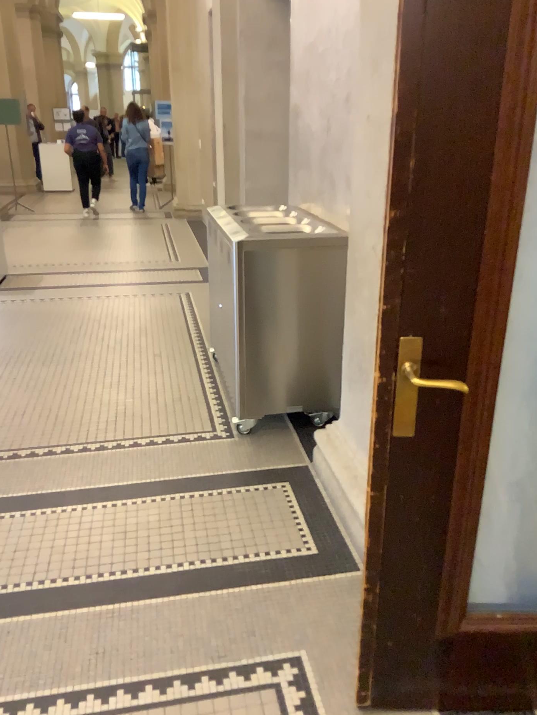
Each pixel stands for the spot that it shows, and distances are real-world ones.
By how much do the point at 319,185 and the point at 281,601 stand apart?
2.15 metres

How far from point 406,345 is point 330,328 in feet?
5.47

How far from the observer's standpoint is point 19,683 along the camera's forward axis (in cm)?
177

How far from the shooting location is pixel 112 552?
2.30 metres

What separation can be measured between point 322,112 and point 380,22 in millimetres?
1283

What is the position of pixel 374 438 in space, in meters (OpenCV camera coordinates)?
(0.24, 0.18, 1.39)

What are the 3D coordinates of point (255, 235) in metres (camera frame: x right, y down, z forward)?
(-0.06, -0.56, 2.82)

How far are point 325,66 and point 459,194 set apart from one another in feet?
7.41

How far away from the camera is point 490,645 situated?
1615mm

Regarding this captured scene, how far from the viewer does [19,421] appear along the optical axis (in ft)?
10.8

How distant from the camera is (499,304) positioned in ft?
4.12

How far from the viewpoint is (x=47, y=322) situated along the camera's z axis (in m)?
4.87

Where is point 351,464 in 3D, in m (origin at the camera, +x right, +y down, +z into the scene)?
(0.32, 0.41, 2.36)

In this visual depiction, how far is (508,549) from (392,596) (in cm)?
45

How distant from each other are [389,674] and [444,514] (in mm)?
517

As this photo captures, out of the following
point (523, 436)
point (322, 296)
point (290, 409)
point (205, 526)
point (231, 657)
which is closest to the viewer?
point (523, 436)

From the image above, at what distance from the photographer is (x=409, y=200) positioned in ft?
3.91

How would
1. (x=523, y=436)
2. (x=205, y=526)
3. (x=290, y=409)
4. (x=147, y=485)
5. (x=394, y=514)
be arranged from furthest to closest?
1. (x=290, y=409)
2. (x=147, y=485)
3. (x=205, y=526)
4. (x=523, y=436)
5. (x=394, y=514)

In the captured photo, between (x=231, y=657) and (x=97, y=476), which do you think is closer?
(x=231, y=657)

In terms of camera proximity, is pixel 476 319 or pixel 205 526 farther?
pixel 205 526

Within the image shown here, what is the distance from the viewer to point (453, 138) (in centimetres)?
116

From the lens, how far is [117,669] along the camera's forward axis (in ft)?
5.98

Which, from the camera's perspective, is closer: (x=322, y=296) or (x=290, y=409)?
(x=322, y=296)
